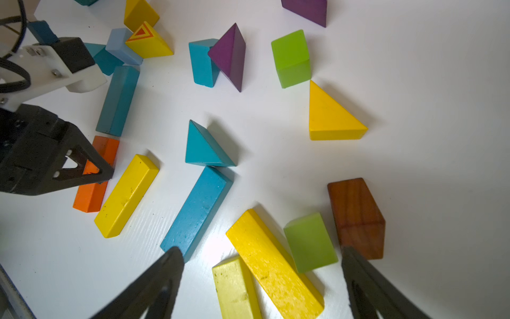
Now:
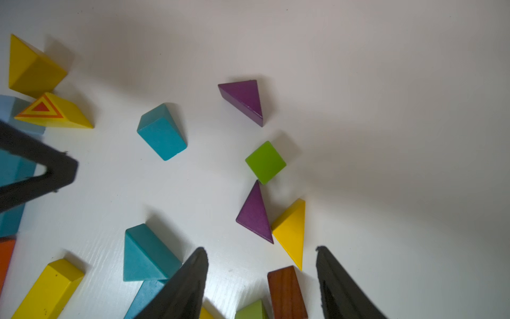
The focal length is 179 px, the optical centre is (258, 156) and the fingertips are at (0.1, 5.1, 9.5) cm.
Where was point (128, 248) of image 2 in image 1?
[191, 132]
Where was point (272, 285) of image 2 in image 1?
[334, 192]
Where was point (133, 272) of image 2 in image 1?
[194, 155]
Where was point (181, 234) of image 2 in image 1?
[239, 140]
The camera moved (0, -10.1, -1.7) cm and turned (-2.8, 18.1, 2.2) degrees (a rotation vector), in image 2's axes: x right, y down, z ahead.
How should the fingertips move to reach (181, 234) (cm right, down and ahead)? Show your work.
Match in image 1: (239, 140)
Lens distortion: small
Without the rotation = (239, 140) rotated by (2.8, -18.1, -2.2) degrees = (177, 131)
Parallax in y = 131 - 234 = -103 px
Pixels from centre = 131 - 156 = -25 px
Depth = (focal length × move down - pixels from centre × move ahead) / parallax = (179 × (-10.1) - (-25) × (-1.7)) / (-103) = (-1807.9 - 42.5) / (-103) = -1850.4 / (-103) = 18.0 cm
Right of the camera ≈ -7.7 cm
Down from the camera ≈ 7.3 cm
From the fingertips = (right, down, depth) - fingertips = (-7.7, 7.3, 18.0) - (0.1, 5.1, 9.5) = (-7.8, 2.2, 8.5) cm
Would the fingertips close on that exact spot? no
